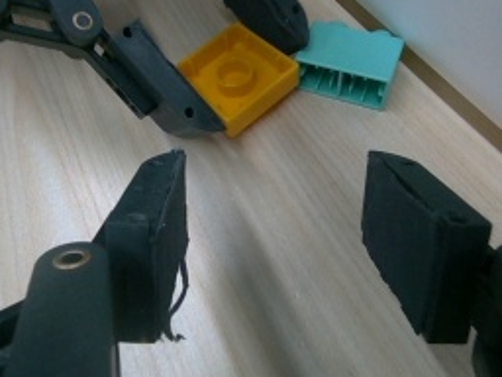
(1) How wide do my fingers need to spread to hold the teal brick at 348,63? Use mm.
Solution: 31 mm
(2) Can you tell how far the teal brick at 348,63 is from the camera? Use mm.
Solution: 136 mm
